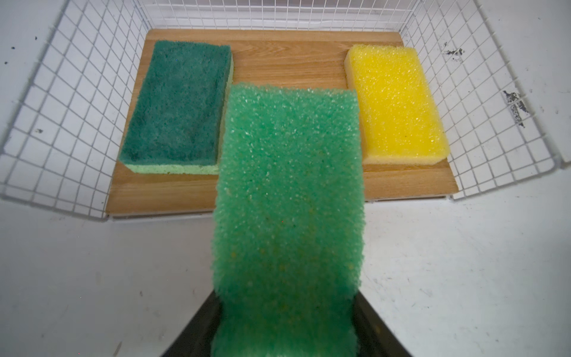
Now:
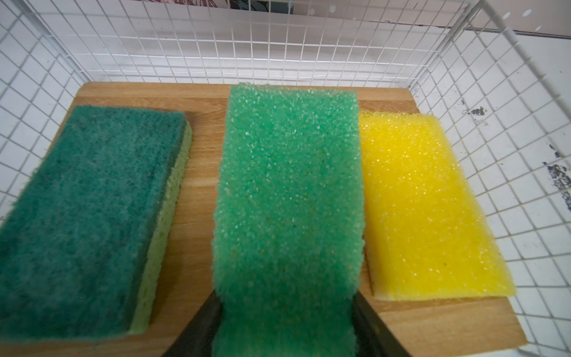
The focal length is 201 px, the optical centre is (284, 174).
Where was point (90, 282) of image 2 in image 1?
[192, 137]
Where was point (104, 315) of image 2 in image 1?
[204, 152]
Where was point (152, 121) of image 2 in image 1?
[209, 51]
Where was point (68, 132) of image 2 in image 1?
[157, 57]
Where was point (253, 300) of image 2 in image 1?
moved
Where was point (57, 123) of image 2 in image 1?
[139, 57]
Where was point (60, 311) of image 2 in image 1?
[180, 150]
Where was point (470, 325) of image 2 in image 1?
[422, 181]
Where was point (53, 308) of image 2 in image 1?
[175, 148]
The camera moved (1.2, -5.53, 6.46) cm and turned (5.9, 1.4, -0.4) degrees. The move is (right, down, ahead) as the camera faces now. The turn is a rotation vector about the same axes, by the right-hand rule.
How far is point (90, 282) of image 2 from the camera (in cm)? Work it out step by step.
Match in image 1: (192, 137)
Lens distortion: small, but non-square pixels can throw off triangulation
Depth by eye ≈ 8.8 cm
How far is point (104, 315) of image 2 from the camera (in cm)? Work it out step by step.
Match in image 1: (204, 152)
Lens distortion: small, but non-square pixels can throw off triangulation
Depth by eye ≈ 8.3 cm
